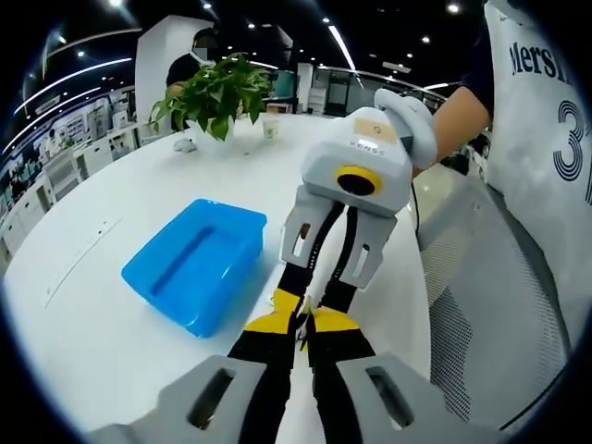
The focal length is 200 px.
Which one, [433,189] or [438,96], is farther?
[438,96]

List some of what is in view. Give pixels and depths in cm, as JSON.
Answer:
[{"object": "potted plant", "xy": [214, 92], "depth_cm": 39.2}]

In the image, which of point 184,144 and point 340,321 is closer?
point 340,321

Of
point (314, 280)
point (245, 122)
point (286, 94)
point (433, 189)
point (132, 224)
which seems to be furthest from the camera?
point (433, 189)

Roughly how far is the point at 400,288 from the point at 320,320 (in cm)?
19.0

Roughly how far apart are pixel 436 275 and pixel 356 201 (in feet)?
0.808

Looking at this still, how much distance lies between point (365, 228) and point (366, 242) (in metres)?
0.011

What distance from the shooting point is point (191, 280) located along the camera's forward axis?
0.214 metres

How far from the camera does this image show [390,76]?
13.335 ft

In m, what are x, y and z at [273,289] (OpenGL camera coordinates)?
(-0.031, -0.080, -0.223)

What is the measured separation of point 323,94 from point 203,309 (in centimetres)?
649.7

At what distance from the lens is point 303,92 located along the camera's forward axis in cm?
516.4

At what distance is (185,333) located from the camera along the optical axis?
0.160 m

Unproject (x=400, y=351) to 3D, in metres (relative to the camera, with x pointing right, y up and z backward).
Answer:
(0.112, -0.142, -0.161)

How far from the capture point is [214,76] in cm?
43.0

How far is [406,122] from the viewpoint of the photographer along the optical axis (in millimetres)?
94

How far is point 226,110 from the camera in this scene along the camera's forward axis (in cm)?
47.0

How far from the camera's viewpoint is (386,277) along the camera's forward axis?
248 mm
